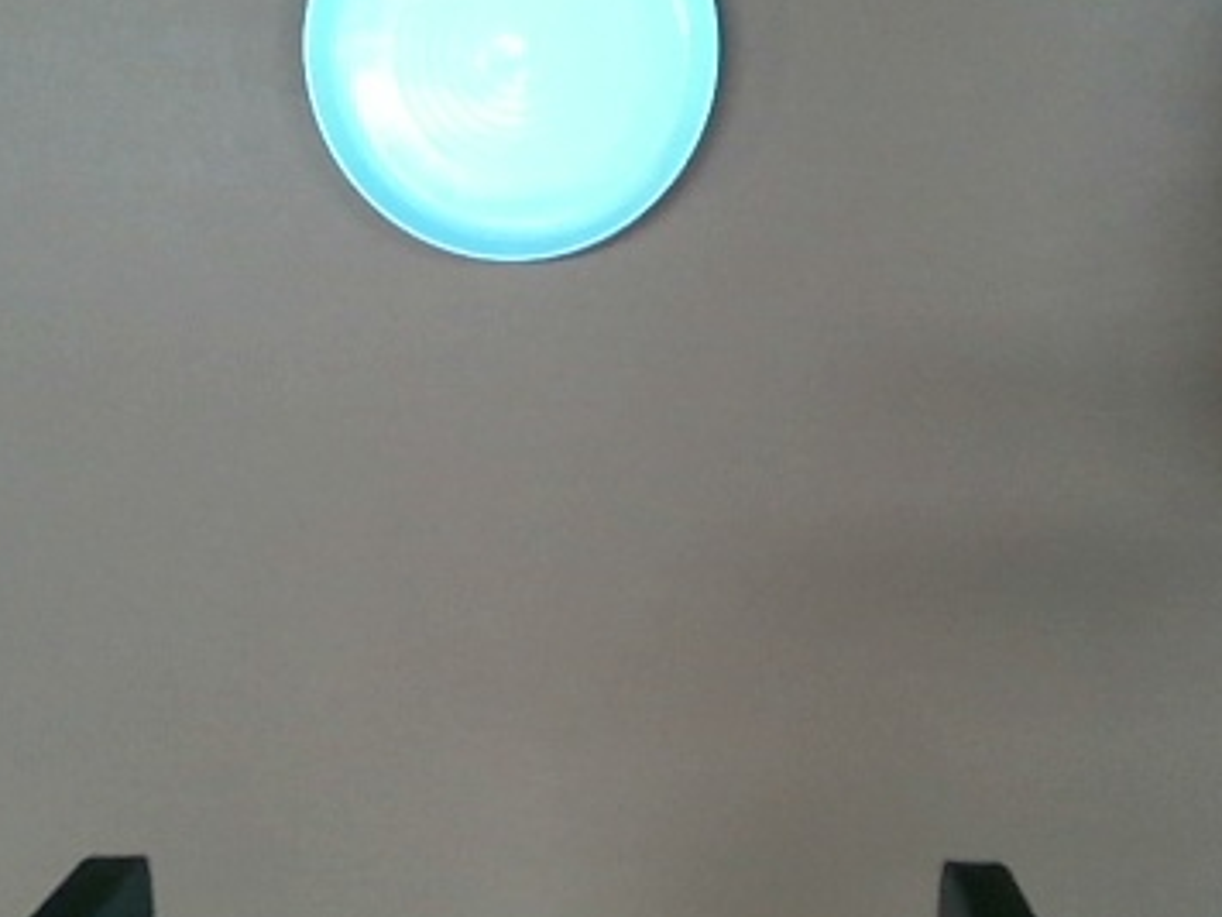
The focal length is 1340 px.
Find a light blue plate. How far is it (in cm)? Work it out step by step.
Pixel: (516, 8)
Opposite edges: (307, 46), (719, 46)
Size in the image = 719 - 307 = 412 px
True size: about 18.4 cm
Distance = focal length * true size / size in the image = 1340 * 18.4 / 412 = 59.8 cm
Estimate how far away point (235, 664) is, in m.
0.663
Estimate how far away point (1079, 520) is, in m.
0.637
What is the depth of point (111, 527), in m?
0.653
